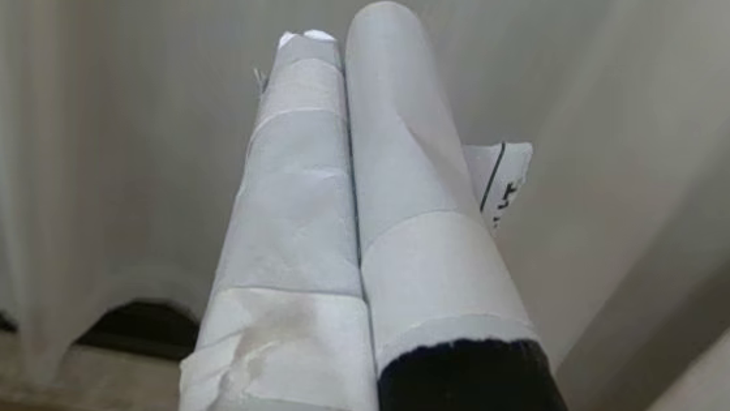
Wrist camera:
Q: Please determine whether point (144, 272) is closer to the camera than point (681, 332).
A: no
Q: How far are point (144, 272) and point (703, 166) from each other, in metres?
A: ~0.605m
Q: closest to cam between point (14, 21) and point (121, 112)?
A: point (14, 21)
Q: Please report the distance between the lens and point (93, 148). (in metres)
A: ~0.740m
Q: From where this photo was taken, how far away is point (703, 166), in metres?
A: ~0.576m
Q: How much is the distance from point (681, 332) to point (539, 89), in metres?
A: ~0.242m
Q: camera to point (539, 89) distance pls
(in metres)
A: ~0.657m
